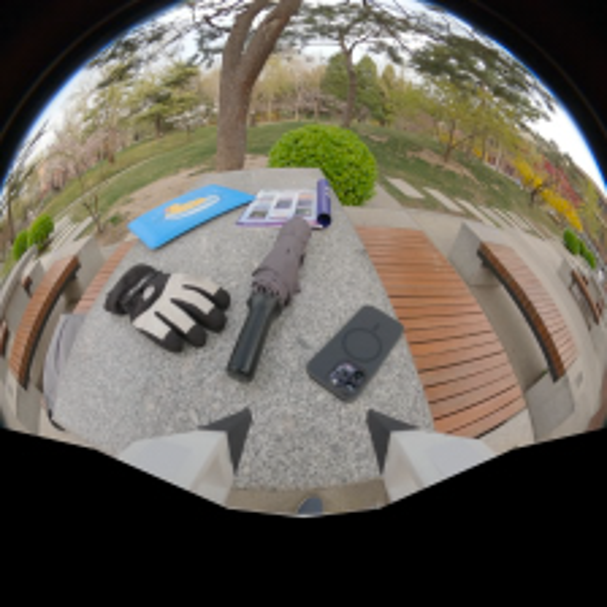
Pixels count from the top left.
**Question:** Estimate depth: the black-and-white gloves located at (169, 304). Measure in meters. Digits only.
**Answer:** 0.303

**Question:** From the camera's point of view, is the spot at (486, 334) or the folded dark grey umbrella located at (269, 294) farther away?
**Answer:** spot at (486, 334)

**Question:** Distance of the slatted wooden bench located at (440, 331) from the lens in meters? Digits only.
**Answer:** 0.735

